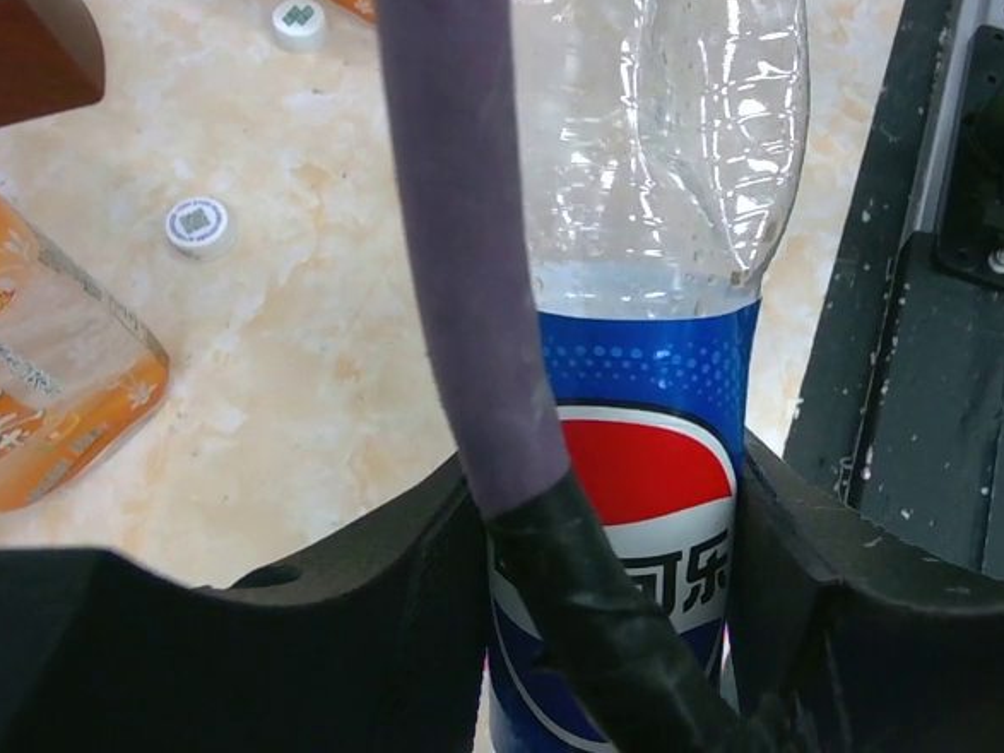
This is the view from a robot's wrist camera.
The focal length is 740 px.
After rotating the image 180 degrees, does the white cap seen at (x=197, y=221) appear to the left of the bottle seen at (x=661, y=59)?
no
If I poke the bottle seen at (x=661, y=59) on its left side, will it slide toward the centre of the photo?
no
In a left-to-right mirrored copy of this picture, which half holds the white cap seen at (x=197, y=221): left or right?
right
